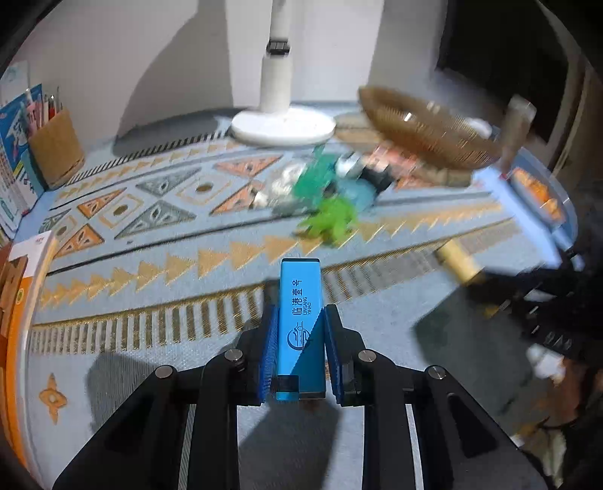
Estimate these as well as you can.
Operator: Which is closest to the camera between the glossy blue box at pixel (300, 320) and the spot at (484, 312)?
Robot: glossy blue box at pixel (300, 320)
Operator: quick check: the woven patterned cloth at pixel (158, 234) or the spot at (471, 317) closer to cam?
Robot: spot at (471, 317)
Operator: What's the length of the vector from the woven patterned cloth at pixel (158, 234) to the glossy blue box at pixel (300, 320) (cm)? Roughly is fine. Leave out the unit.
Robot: 15
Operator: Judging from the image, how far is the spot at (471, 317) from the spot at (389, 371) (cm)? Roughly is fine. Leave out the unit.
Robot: 14
